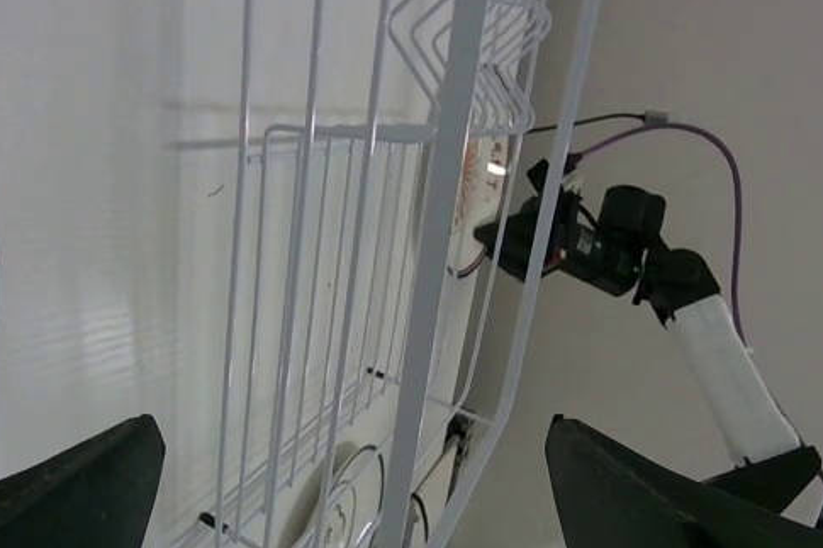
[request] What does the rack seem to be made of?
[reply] It seems to be made of metal wire with a white coating.
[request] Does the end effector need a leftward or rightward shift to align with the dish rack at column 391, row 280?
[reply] right
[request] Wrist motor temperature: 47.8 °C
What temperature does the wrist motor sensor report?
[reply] 47.8 °C
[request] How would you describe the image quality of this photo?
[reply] It is rather soft and grainy, with dull, muted colours.
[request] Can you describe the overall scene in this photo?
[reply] A white wire rack stands on a pale, slightly shiny surface, with round plate-like items in and behind it. On the right, a black and white robot arm with a purple cable reaches in against a plain grey background. Two dark gripper fingers poke into view at the bottom edge.
